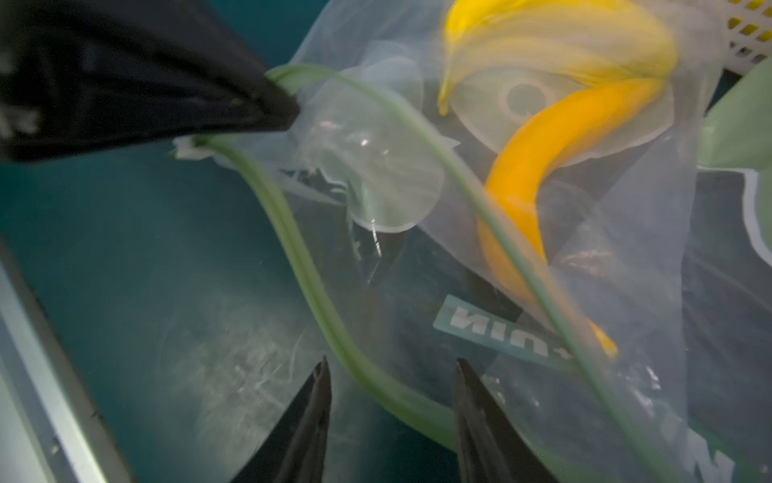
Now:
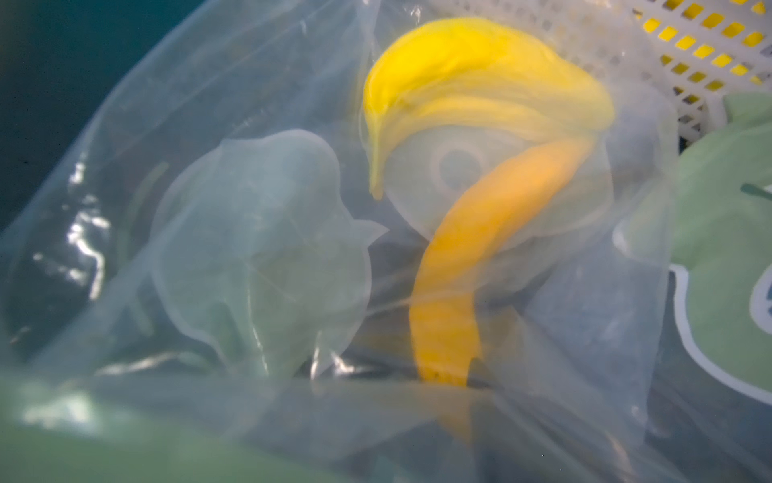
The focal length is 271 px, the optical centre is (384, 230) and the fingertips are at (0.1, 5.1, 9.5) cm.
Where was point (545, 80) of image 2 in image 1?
[610, 18]
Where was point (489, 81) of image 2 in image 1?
[556, 19]
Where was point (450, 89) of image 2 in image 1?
[519, 27]
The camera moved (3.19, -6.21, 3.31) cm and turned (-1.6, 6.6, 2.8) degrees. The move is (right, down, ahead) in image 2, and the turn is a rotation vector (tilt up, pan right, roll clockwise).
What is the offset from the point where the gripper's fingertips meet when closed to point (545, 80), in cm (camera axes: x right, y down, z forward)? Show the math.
Same point in image 1: (610, 18)
Lens distortion: small, but non-square pixels can throw off triangulation
Depth: about 16.9 cm
Right of the camera: about 10.1 cm
Down from the camera: about -8.7 cm
Offset = (right, down, depth) - fingertips = (10.1, -8.7, 16.9) - (0.1, 5.1, 9.5) = (10.0, -13.8, 7.4) cm
If I closed now, would that point be between the fingertips? no
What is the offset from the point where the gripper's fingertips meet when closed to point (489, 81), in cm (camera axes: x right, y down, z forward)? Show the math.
Same point in image 1: (556, 19)
Lens distortion: small, but non-square pixels can throw off triangulation
Depth: about 16.9 cm
Right of the camera: about 6.5 cm
Down from the camera: about -8.7 cm
Offset = (right, down, depth) - fingertips = (6.5, -8.7, 16.9) - (0.1, 5.1, 9.5) = (6.4, -13.8, 7.4) cm
If I closed now, would that point be between the fingertips? no
